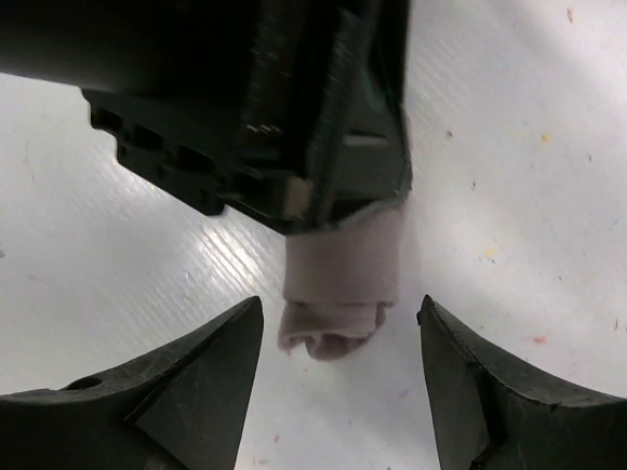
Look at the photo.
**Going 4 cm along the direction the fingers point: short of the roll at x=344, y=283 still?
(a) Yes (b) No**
(b) No

